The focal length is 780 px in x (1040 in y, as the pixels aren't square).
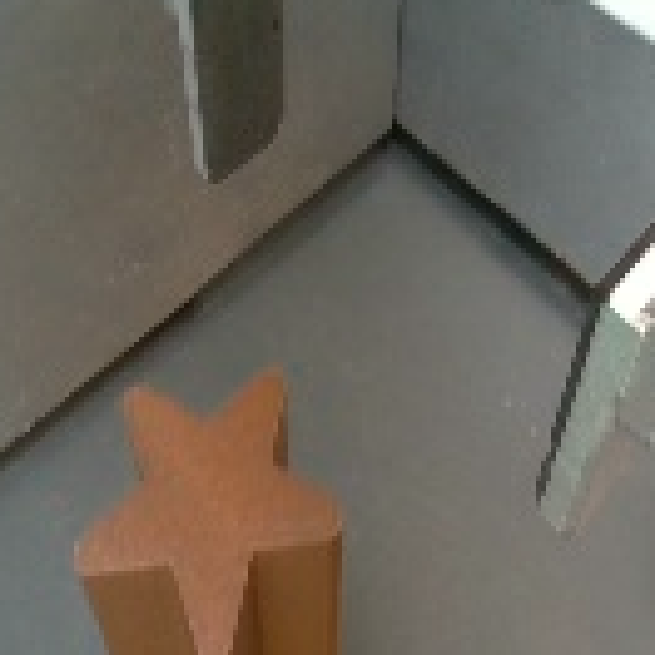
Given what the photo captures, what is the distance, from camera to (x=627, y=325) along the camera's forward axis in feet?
0.33

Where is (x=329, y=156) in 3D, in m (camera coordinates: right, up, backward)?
(0.001, 0.056, -0.354)

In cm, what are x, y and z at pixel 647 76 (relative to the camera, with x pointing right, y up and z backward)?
(12.8, 7.5, -31.8)

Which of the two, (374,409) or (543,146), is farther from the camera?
(543,146)

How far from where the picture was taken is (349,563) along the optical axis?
26.2 centimetres

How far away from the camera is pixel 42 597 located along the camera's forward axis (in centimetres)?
25.3

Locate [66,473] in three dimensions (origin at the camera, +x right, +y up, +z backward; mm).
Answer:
(-94, -40, -279)

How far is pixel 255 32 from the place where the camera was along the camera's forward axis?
141 mm

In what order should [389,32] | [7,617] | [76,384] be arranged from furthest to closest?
[389,32], [76,384], [7,617]

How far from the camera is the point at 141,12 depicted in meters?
0.31

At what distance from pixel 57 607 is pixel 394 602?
0.368 ft

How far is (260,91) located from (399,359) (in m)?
0.17

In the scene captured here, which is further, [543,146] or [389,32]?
[389,32]

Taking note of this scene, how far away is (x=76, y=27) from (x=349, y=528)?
6.62 inches

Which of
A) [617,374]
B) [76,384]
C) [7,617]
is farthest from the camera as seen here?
[76,384]

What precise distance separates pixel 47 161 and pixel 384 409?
14.0 centimetres

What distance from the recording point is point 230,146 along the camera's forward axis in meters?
0.15

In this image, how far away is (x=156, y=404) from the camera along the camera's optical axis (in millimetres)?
169

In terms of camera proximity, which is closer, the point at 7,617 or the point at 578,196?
the point at 7,617

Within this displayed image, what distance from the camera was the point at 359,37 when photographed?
0.36 meters

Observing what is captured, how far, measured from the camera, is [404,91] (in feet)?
1.22

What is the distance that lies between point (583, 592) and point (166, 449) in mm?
161
